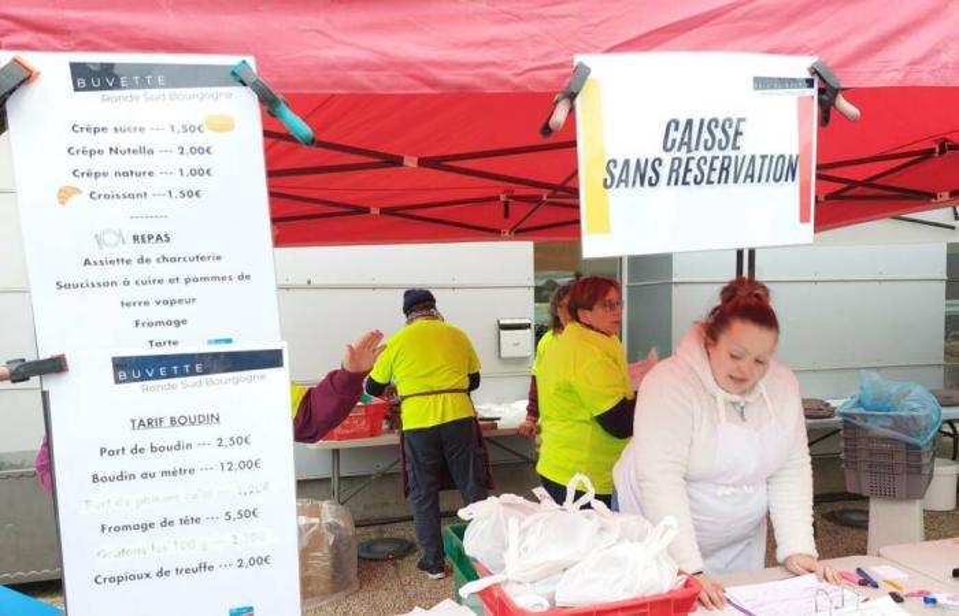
What's the distance from my viewpoint to the white plastic bag at column 624, row 571? -> 7.2 feet
What's the depth of the grey plastic crate at column 887, row 483 in this frame? -> 15.2 feet
How far is it from the grey plastic crate at column 887, row 483 over to the white plastic bag at column 624, row 571? -> 9.8 feet
